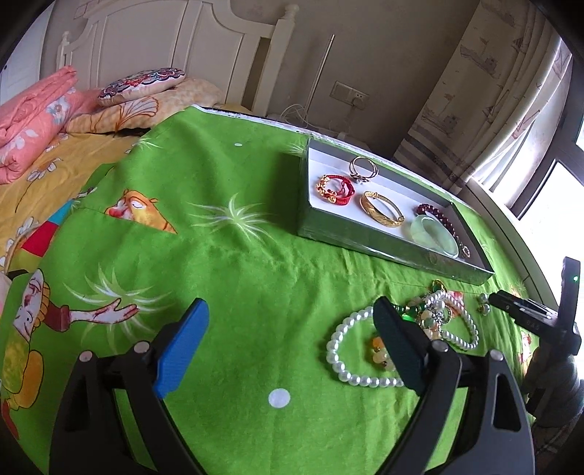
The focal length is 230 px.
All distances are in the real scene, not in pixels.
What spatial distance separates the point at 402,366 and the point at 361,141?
3.793ft

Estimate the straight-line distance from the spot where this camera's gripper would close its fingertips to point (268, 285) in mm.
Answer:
27

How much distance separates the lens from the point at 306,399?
0.105m

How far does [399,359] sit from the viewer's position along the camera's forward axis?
0.076 metres

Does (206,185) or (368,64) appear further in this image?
(368,64)

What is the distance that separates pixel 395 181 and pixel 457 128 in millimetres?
660

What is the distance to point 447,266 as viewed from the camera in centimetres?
20.8

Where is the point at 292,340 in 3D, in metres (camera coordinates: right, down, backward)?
(0.001, 0.062, -0.130)

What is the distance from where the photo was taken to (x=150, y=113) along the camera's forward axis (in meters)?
0.521

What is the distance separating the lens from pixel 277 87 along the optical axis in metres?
0.854

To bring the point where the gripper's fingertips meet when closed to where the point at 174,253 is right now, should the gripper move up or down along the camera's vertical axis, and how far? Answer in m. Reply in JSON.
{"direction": "up", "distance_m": 0.026}

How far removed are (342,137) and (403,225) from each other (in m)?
0.740

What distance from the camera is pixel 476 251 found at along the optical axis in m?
0.264

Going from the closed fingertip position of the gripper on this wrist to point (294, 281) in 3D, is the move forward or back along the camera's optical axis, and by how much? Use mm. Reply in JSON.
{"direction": "forward", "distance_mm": 30}

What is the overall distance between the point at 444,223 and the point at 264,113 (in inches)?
35.76

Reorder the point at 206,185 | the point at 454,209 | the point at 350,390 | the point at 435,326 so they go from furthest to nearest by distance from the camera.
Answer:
1. the point at 454,209
2. the point at 206,185
3. the point at 435,326
4. the point at 350,390

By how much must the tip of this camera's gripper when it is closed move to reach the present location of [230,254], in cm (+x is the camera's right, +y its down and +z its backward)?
(-4.4, -2.5, -2.9)

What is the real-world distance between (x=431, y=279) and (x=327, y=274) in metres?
0.133

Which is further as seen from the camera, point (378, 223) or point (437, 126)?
point (437, 126)

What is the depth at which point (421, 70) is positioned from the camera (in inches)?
28.24

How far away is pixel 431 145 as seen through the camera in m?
0.701

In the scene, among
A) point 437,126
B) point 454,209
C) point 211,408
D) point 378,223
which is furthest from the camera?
point 437,126

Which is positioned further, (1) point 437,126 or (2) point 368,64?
(2) point 368,64

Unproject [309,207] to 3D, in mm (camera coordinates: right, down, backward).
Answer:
(14, -26, -173)

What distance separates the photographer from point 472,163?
51.2cm

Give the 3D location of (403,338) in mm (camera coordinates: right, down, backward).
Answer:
(45, 39, -77)

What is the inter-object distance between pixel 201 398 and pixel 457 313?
0.250 meters
